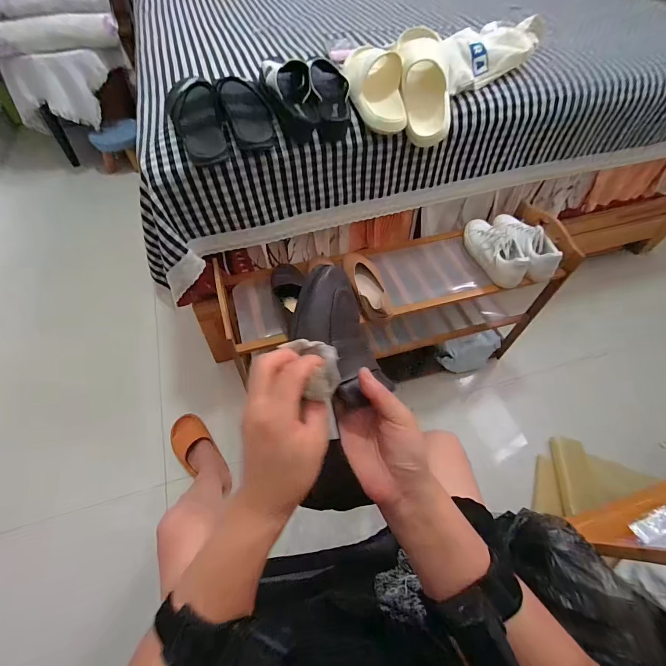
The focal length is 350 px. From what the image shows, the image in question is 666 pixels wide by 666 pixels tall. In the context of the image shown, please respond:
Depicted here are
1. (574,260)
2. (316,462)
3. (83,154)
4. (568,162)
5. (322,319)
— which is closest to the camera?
(316,462)

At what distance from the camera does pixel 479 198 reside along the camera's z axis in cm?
103.8

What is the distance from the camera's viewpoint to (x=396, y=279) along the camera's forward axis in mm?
907

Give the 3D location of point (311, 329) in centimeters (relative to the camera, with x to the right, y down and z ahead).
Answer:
(-2.1, -0.3, 32.1)

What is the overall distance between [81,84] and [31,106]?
10.16 inches

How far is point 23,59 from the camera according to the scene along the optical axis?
1460 millimetres

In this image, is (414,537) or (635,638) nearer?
(414,537)

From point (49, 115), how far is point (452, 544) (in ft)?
7.609

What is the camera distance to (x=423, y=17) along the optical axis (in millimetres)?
1136

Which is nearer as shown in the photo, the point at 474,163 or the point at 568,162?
the point at 474,163

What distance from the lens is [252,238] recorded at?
841mm

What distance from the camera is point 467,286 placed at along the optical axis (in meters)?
0.926

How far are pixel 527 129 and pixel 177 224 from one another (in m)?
0.895

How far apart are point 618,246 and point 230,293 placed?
182.8 cm

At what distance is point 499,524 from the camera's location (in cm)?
80.6

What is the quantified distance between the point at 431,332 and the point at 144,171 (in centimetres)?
84.3

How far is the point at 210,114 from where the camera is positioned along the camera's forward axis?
689 mm

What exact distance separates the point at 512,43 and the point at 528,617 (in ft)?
3.669

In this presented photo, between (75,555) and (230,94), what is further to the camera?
(75,555)

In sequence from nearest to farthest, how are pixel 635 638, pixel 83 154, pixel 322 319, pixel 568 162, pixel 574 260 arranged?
1. pixel 322 319
2. pixel 635 638
3. pixel 574 260
4. pixel 568 162
5. pixel 83 154

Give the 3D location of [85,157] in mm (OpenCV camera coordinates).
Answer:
(-1329, -937, 1809)

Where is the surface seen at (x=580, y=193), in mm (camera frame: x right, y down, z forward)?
(791, -446, 1172)

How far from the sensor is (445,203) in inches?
39.23
